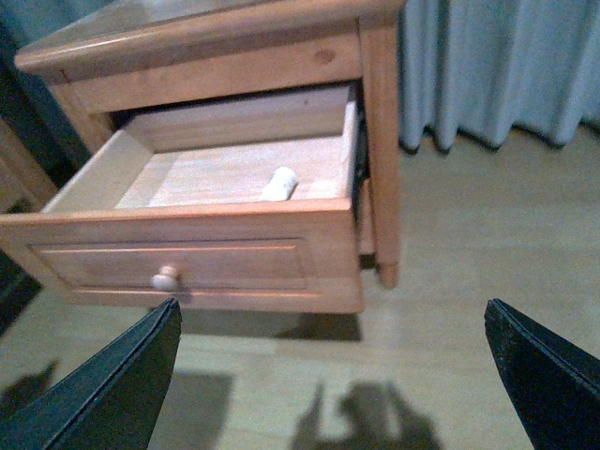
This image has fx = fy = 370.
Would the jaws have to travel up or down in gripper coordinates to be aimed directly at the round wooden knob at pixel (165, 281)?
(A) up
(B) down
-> (B)
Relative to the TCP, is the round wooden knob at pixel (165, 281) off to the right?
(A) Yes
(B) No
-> (B)
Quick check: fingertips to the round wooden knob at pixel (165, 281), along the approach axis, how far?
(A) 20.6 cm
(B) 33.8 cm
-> (A)
